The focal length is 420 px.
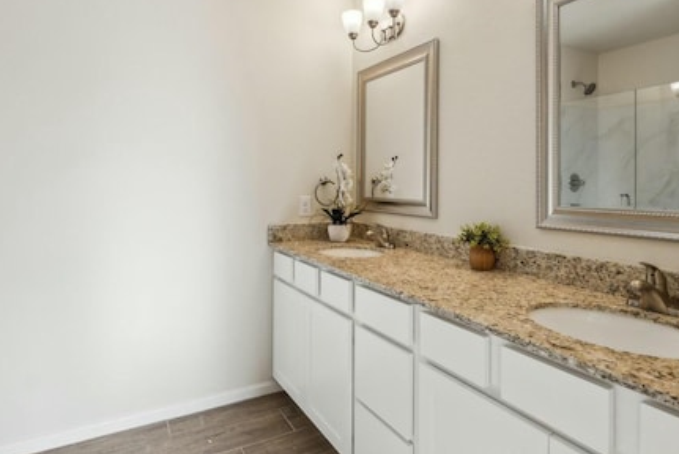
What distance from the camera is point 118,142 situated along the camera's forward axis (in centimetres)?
213

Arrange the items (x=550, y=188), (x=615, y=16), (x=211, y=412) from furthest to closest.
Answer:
(x=211, y=412), (x=550, y=188), (x=615, y=16)

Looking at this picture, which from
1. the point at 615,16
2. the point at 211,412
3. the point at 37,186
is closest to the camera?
the point at 615,16

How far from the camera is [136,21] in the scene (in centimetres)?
211

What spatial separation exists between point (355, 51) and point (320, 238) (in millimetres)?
1256

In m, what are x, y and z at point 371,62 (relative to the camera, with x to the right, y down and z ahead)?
(0.20, -1.04, 2.55)

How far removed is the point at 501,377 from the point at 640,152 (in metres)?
0.81

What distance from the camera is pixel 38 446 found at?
2093mm

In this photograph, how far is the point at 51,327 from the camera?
2088 millimetres

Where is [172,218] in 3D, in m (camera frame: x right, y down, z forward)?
(-0.91, -0.06, 2.30)

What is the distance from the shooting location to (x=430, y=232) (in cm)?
216

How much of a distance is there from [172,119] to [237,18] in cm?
71

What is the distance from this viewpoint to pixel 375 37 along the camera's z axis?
244 centimetres

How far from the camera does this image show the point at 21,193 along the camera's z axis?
1.96 metres

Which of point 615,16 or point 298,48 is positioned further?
point 298,48

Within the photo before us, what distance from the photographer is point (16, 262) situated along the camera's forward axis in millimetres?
1989

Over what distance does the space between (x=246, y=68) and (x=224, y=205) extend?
0.81 metres

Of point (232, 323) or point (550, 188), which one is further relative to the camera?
point (232, 323)

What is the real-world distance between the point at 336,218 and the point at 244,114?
0.82 meters

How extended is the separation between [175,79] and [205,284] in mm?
1144

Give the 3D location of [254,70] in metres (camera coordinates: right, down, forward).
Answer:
(-0.51, -0.94, 2.42)

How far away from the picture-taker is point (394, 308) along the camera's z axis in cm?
148

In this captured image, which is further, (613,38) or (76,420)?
(76,420)
